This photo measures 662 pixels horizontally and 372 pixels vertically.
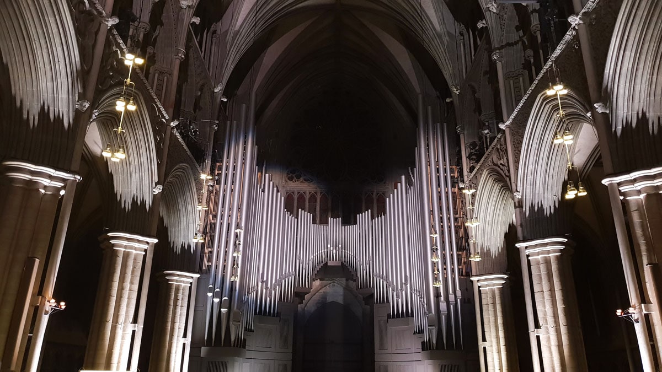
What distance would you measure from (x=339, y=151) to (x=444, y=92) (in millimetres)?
6466

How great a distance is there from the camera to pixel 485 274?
14836 mm

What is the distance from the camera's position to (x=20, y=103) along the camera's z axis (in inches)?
327

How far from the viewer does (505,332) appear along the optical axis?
46.2 feet

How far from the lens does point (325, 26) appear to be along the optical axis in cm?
2219

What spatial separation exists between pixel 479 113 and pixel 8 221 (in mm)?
13440

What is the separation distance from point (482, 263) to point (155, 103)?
10.2m

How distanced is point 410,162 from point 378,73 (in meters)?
4.53

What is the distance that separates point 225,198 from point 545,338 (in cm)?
1045

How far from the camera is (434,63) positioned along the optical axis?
20578 millimetres

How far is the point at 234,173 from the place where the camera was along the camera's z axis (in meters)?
17.5

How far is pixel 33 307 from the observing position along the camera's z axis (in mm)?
7445

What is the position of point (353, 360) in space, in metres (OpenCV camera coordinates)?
(0.97, 7.40, 21.47)

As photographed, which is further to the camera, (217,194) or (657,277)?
(217,194)

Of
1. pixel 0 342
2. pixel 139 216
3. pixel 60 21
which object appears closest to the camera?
pixel 0 342

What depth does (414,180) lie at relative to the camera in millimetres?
19094

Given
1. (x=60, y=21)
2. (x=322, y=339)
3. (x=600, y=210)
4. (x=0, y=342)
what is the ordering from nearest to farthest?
(x=0, y=342)
(x=60, y=21)
(x=600, y=210)
(x=322, y=339)

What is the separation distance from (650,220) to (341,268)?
14.9 meters

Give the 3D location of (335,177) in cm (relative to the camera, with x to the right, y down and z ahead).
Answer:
(20, -40, 2462)

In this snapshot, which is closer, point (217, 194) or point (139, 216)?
point (139, 216)

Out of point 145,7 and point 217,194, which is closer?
point 145,7

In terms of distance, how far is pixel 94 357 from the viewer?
10.2 meters

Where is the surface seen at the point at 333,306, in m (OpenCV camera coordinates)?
(0.11, 5.22, 21.95)
